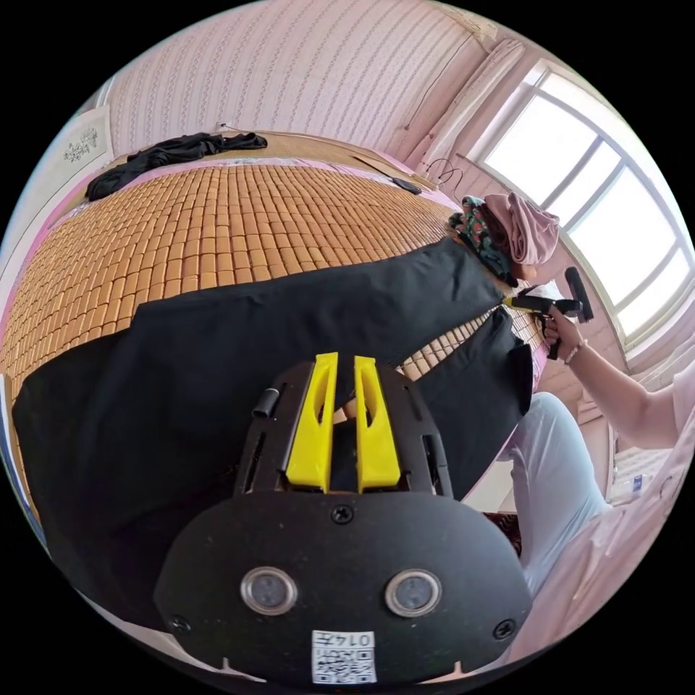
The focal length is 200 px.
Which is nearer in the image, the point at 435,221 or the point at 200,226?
the point at 200,226

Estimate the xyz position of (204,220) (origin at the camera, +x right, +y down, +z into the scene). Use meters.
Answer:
(-0.305, -0.277, 0.303)

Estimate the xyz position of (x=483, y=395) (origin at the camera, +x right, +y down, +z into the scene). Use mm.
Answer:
(251, 79, 340)

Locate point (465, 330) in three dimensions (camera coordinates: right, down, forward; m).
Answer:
(0.256, -0.054, 0.417)

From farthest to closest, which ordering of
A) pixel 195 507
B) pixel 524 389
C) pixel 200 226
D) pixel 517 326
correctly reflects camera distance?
1. pixel 517 326
2. pixel 524 389
3. pixel 200 226
4. pixel 195 507

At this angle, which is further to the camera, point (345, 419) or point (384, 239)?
point (384, 239)

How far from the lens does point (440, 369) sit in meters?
0.328

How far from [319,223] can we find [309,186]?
246mm

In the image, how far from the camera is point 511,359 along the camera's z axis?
438 mm

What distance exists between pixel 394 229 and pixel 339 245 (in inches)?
9.57

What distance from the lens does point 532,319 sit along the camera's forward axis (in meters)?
0.683

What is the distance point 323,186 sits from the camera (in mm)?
537

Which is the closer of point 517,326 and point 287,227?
point 287,227

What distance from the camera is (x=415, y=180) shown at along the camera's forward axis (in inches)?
44.13

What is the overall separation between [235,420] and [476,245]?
975 millimetres

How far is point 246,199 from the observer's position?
38.1 centimetres

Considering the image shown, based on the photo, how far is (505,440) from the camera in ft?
1.111

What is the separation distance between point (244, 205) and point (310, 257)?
9.73 inches

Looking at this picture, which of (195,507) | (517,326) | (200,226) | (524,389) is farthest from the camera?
(517,326)

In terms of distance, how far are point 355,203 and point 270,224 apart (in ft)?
1.058

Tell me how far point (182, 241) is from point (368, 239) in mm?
408

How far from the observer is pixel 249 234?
326 millimetres

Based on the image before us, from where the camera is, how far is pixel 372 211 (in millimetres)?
547
